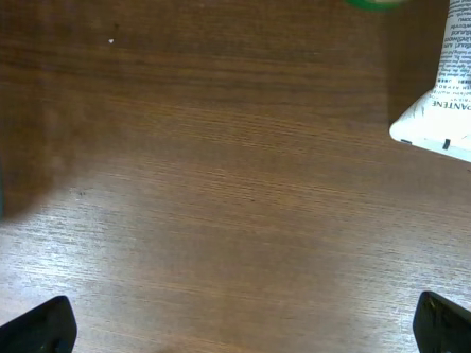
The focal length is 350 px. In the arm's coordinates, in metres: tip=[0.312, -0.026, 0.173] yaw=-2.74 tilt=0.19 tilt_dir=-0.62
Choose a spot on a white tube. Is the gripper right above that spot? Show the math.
White tube: pixel (456, 122)
Spot straight below the gripper: (269, 167)
Offset right in the image ≈ 0.113 m
Offset up in the image ≈ 0.042 m
Image right, in the arm's axes = (cos(yaw), sin(yaw)) = (cos(-2.74), sin(-2.74)) = (-0.920, -0.391)
Image up, in the arm's axes = (-sin(yaw), cos(yaw)) = (0.391, -0.920)
Move = offset right * image right + offset up * image up = 0.113 * (-0.920, -0.391) + 0.042 * (0.391, -0.920) = (-0.088, -0.083) m
Target = tip + move = (0.312, -0.026) + (-0.088, -0.083) = (0.224, -0.109) m
Distance to move = sqrt((-0.088)^2 + (-0.083)^2) = 0.121 m
Lined up (within 0.02 m)? 0.121 >= 0.02, so no
